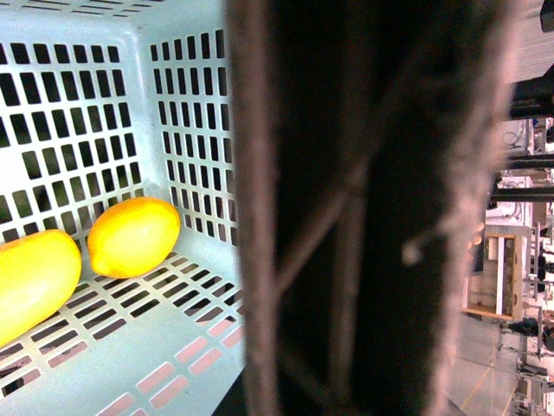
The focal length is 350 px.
The estimated width of the lemon is 3.0 inches.
Of the lemon and the mango, the camera is farther from the lemon.
